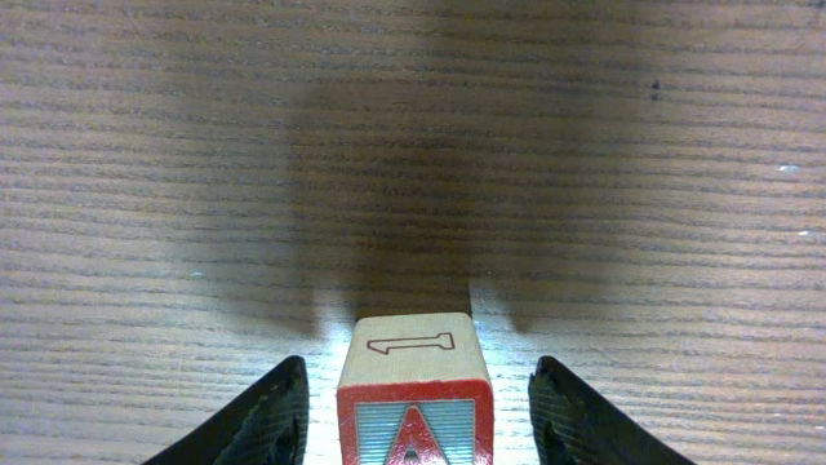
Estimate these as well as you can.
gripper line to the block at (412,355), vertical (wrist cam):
11 mm up
